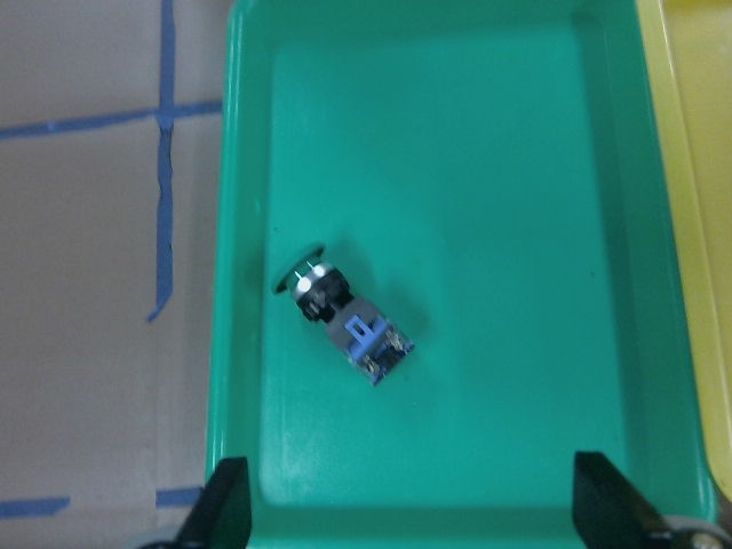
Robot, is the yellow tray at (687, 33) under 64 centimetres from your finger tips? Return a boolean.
True
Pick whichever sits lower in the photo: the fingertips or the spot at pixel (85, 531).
The spot at pixel (85, 531)
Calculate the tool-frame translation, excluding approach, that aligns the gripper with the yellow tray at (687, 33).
18.3 centimetres to the right and 18.6 centimetres up
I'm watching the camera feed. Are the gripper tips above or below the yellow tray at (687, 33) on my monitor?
Below
